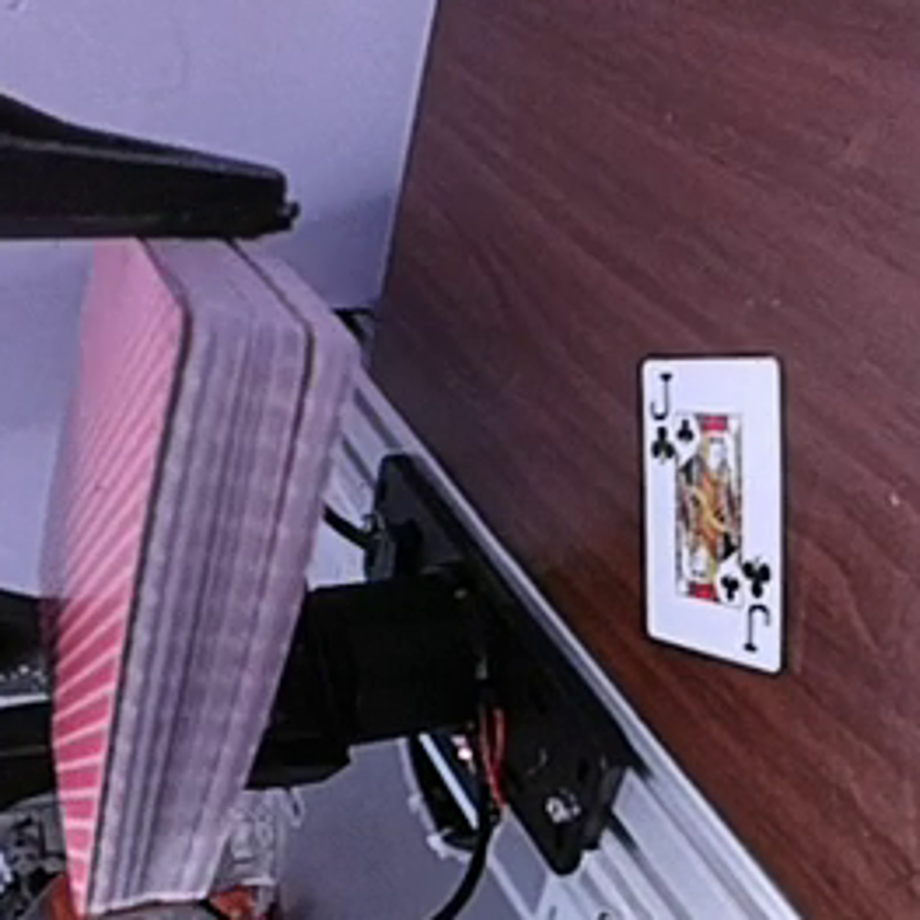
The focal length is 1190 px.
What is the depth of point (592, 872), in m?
0.41
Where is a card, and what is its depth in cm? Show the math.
Location: (711, 435)
Endpoints: (711, 362), (711, 652)
Span in the image = 652 - 362 = 290 px
Real span: about 8.6 cm
Distance from the camera = focal length * real span / span in the image = 1190 * 8.6 / 290 = 35.3 cm
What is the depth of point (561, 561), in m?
0.42
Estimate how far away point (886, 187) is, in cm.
28.0
